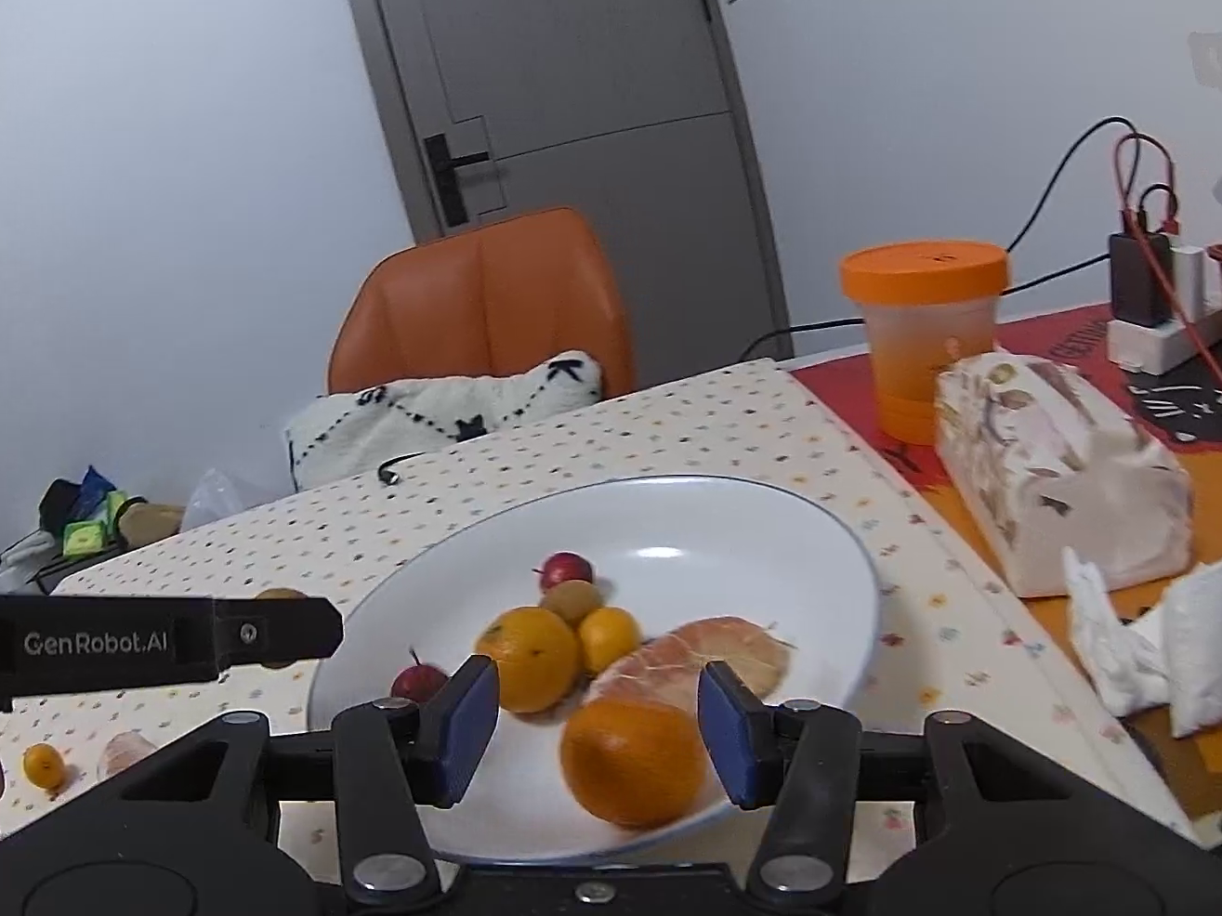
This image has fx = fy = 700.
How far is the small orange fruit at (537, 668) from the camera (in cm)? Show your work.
True span ≈ 3.6 cm
Opposite edges: (509, 611), (554, 703)
Span in the image = √((554 - 509)² + (703 - 611)²) = 102 px
Depth = focal length · true span / span in the image = 700 · 3.6 / 102 = 24.7 cm
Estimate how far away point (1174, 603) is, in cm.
16.3
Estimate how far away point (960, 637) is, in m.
0.22
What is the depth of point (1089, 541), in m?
0.21
